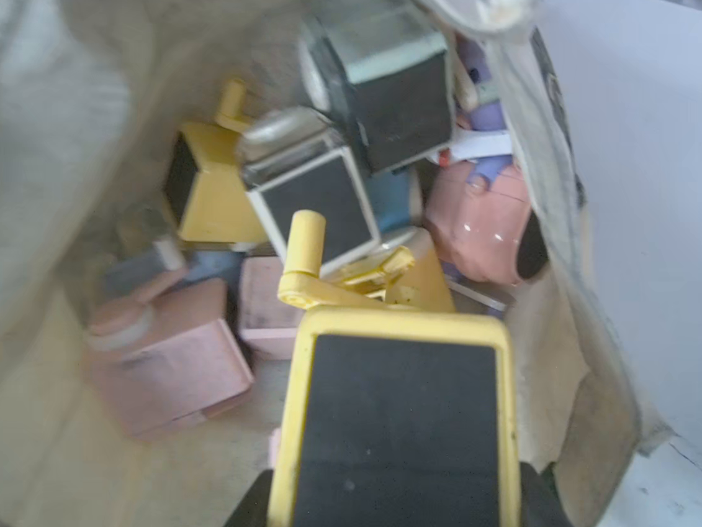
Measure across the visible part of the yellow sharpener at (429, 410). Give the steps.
Real size: about 4.2 cm
Edges: (284, 410), (514, 410)
Size in pixels = 514 - 284 = 230 px
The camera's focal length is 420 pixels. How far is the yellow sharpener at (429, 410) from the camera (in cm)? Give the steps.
Depth = focal length * real size / size in pixels = 420 * 4.2 / 230 = 7.7 cm
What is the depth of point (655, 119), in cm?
30.8
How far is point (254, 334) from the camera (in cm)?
23.9
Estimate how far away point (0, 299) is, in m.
0.153
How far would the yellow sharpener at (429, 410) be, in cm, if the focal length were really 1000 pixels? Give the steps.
Depth = focal length * real size / size in pixels = 1000 * 4.2 / 230 = 18.3 cm
